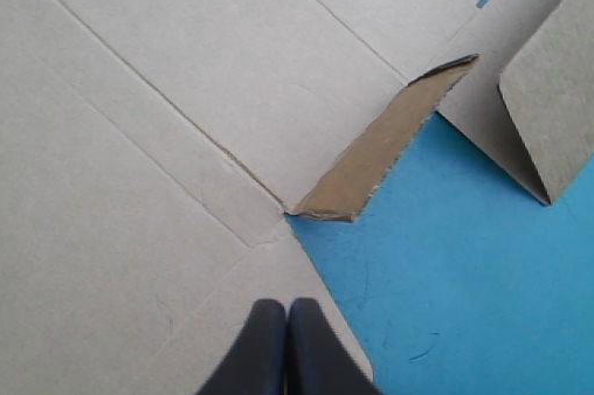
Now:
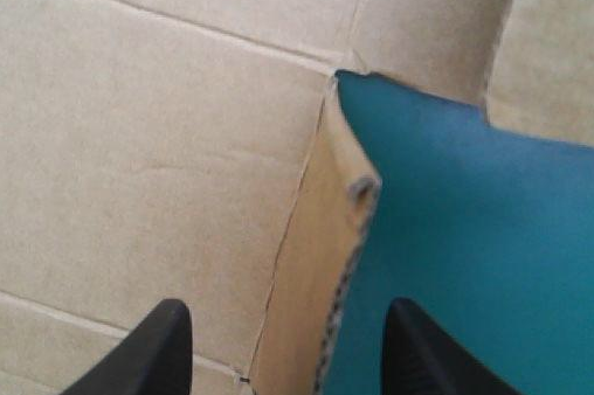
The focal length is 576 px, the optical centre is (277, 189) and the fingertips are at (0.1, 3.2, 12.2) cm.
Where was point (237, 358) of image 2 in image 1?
[290, 200]
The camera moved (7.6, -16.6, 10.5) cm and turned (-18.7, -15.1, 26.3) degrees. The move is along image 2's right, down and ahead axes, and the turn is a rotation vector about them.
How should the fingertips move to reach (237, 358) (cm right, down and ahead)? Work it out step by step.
Match in image 1: (290, 200)
Lens distortion: small
With the camera's turn undone = (290, 200) rotated by (18.7, 15.1, -26.3) degrees = (405, -36)
Parallax in y = -36 - 358 = -394 px
Pixels from centre = -36 - 189 = -225 px
Depth = (focal length × move down - pixels from centre × move ahead) / parallax = (576 × (-16.6) - (-225) × 10.5) / (-394) = (-9561.6 - (-2362.5)) / (-394) = -7199.1 / (-394) = 18.3 cm
Right of the camera = (x - centre x) × depth / focal length = (237 - 277) × 18.3 / 576 = -1.3 cm
Down from the camera = (y - centre y) × depth / focal length = (358 - 189) × 18.3 / 576 = 5.4 cm
Offset = (right, down, depth) - fingertips = (-1.3, 5.4, 18.3) - (0.1, 3.2, 12.2) = (-1.4, 2.2, 6.1) cm
If I closed now, would that point be between the fingertips? no
